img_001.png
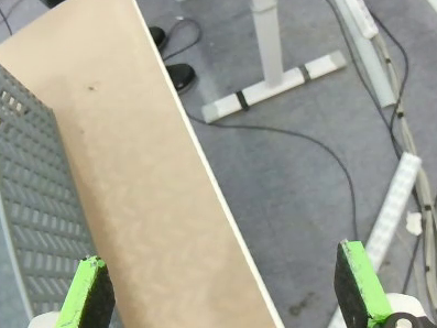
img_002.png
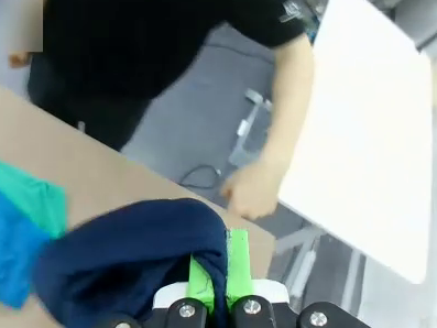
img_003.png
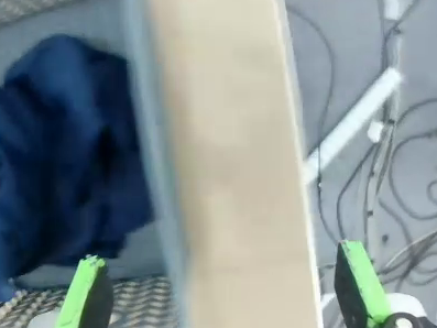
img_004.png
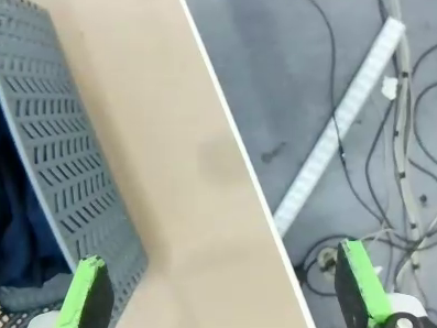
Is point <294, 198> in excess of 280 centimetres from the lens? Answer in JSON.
{"result": false}
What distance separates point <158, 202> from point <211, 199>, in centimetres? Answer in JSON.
{"result_cm": 4.8}
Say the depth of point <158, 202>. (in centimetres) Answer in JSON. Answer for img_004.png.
{"result_cm": 35.2}
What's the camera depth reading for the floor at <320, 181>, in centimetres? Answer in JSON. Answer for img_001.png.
{"result_cm": 120.7}
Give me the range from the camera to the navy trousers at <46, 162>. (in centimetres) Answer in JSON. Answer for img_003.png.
{"result_cm": 28.8}
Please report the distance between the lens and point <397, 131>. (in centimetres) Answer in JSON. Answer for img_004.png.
{"result_cm": 117.4}
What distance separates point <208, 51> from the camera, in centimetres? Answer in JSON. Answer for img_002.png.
{"result_cm": 228.4}
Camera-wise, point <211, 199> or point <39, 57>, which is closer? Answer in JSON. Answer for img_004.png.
{"result": "point <39, 57>"}
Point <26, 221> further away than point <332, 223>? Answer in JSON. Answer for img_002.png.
{"result": false}
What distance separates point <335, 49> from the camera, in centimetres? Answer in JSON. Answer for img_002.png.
{"result_cm": 132.7}
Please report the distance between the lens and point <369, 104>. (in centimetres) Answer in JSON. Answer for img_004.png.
{"result_cm": 117.2}
